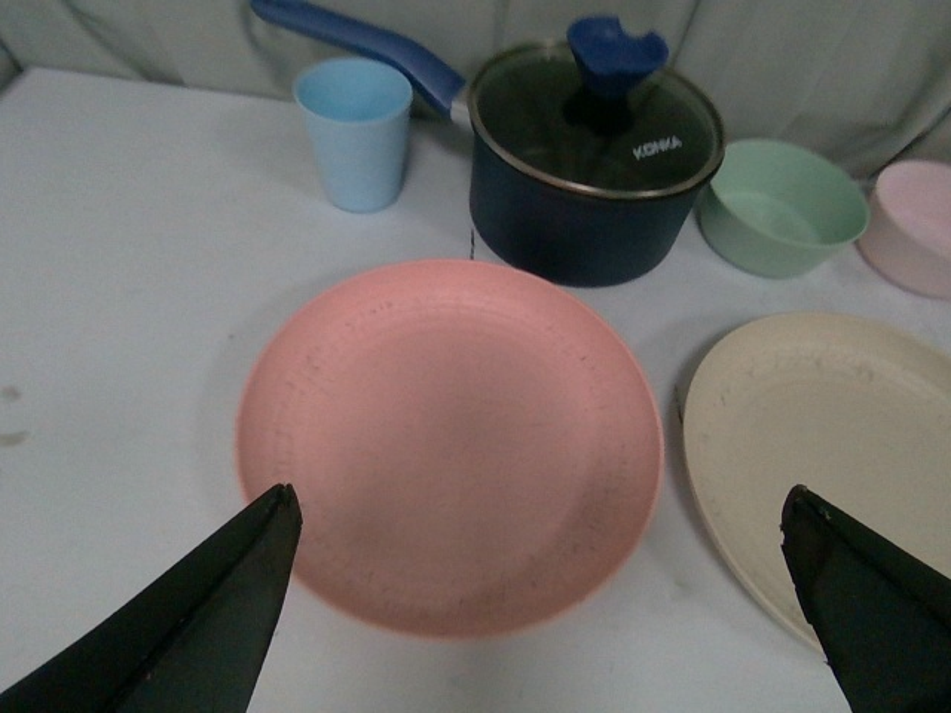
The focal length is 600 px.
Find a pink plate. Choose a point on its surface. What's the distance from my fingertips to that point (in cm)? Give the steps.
Where the fingertips would meet: pixel (527, 490), depth ≈ 10.2 cm
Pink plate: pixel (456, 419), depth ≈ 34.1 cm
Ahead = object depth - fingertip depth = 34.1 - 10.2 = 23.9 cm
Right of the fingertips ≈ -1.9 cm
Down from the fingertips ≈ 1.0 cm
Straight-line distance = √(ahead² + right² + down²) = √(23.9² + (-1.9)² + 1.0²) = 24.0 cm
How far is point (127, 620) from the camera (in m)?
0.068
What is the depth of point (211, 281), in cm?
38.9
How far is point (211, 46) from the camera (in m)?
0.455
